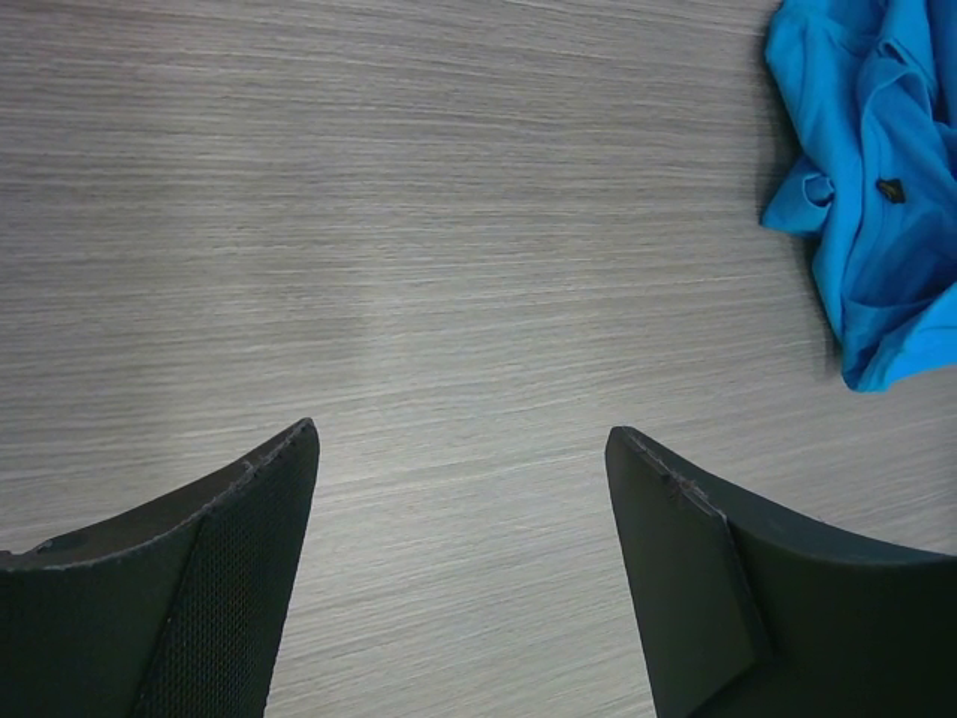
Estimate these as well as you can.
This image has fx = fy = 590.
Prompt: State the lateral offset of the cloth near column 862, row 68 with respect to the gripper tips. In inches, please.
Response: right by 10.0

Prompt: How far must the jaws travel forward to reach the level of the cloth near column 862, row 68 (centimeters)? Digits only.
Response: 30.5

